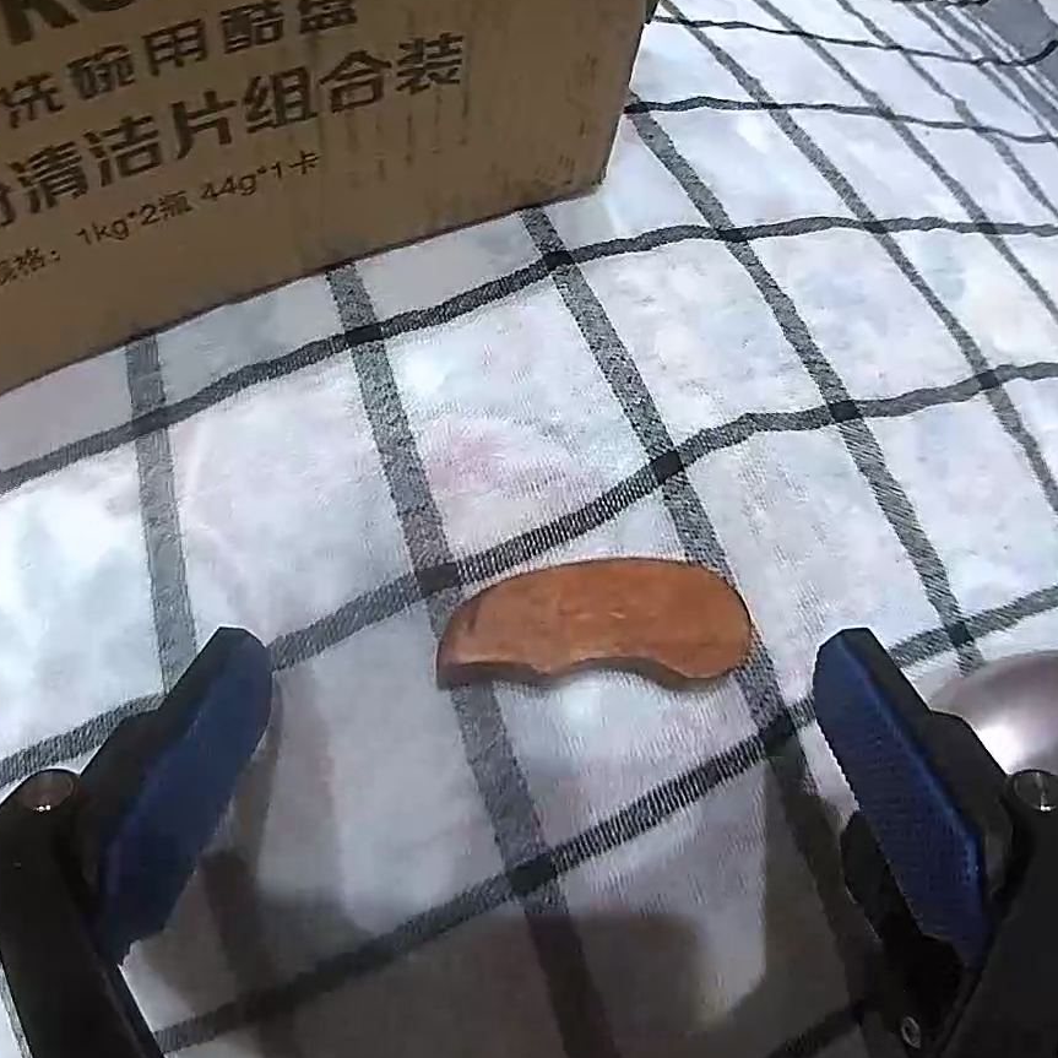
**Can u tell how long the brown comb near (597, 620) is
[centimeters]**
5.4 centimeters.

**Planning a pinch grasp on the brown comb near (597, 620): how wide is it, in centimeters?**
2.0 centimeters.

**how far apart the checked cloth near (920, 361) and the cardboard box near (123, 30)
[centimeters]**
19.2 centimeters.

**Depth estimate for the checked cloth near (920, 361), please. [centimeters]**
17.9 centimeters.

